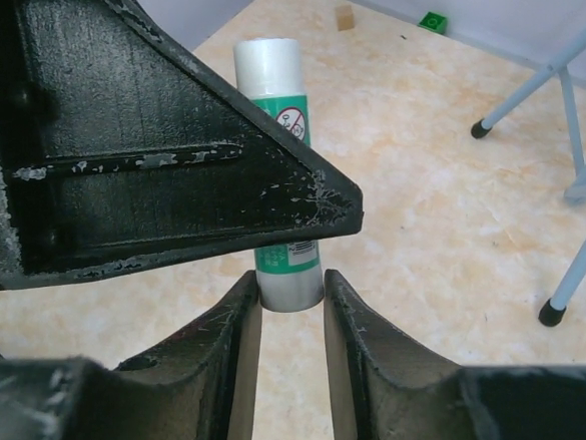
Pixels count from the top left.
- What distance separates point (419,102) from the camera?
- around 58.2 centimetres
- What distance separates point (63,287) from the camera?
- around 53.1 centimetres
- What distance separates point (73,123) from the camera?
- around 9.5 centimetres
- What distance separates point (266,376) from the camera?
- around 43.7 centimetres
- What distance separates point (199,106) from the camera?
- around 9.9 centimetres
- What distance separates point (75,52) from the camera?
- around 9.2 centimetres
